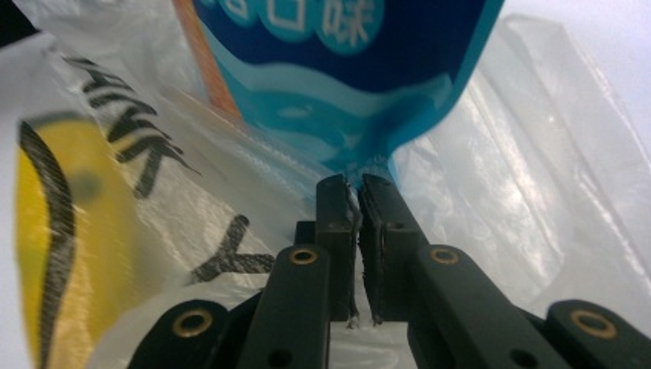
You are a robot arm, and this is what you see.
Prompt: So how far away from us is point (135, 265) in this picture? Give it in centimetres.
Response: 14.5 cm

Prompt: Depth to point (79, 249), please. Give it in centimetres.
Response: 15.0 cm

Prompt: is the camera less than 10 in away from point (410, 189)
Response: yes

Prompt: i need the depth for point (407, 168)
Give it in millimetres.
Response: 163 mm

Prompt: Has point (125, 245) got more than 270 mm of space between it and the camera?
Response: no

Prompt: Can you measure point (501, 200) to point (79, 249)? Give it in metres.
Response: 0.193 m

